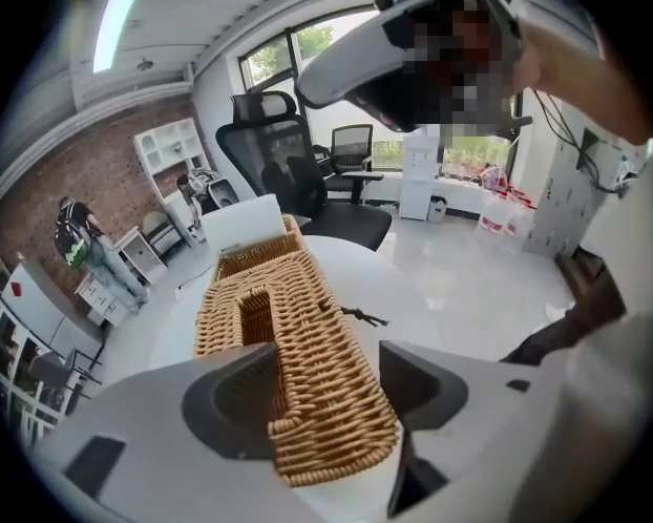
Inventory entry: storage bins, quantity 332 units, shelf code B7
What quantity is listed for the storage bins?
The listed quantity is 332 units.
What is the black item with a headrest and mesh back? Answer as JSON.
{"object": "office chair"}
Who is nearer to the camera, pixel (x=309, y=133) or the white panel @ (x=243, y=222)?
the white panel @ (x=243, y=222)
Work out how far pixel (x=346, y=120) is from the camera's viewpoint.
about 1653 mm
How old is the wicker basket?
Can't tell from the photo.
Between pixel (x=365, y=231) and pixel (x=425, y=164), which is further from where the shot was taken?
pixel (x=425, y=164)
Please tell me the depth of pixel (x=202, y=242) as seen from the camera.
about 2133 mm
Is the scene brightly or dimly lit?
The scene is brightly lit, with daylight from the windows and a ceiling light.
